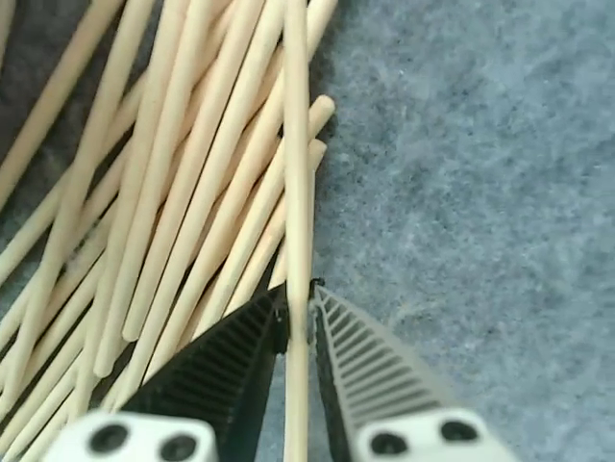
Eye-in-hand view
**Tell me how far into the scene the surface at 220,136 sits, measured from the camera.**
11.5 centimeters

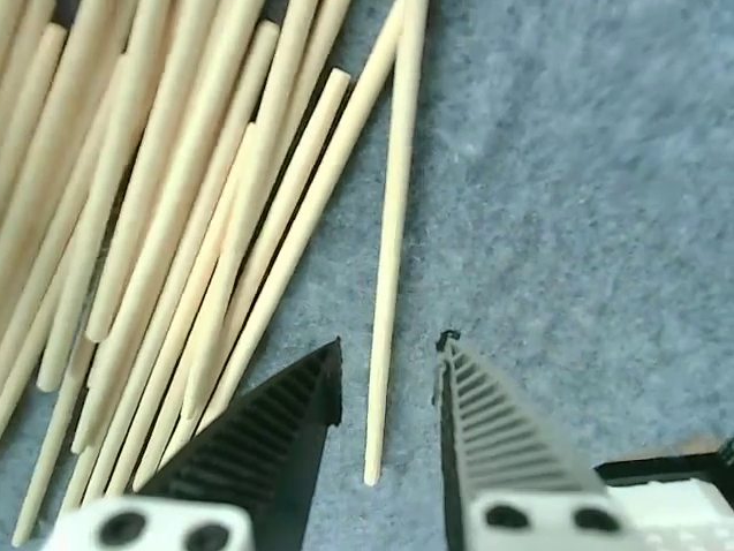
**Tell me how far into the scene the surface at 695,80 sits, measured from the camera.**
12.4 centimeters

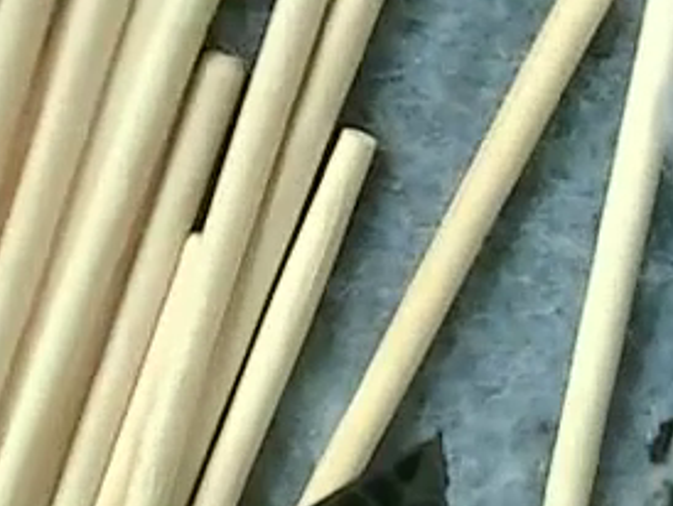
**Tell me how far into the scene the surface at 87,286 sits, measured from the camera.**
14.5 centimeters

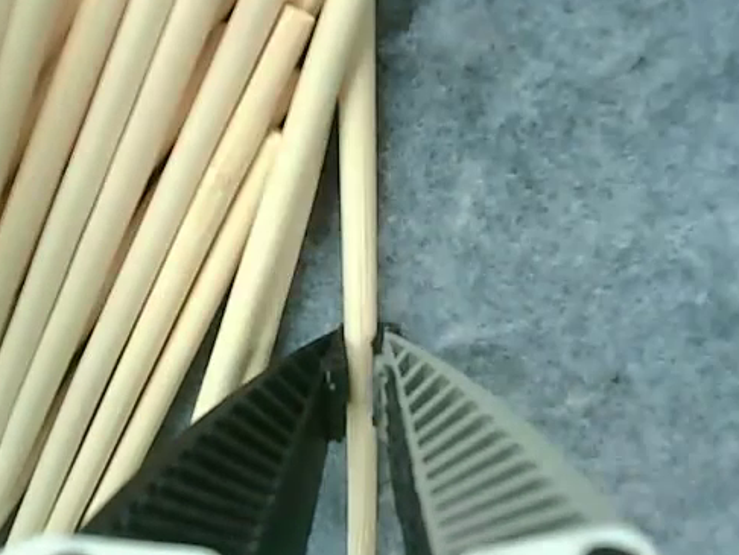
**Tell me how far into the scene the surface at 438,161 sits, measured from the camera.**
11.0 centimeters

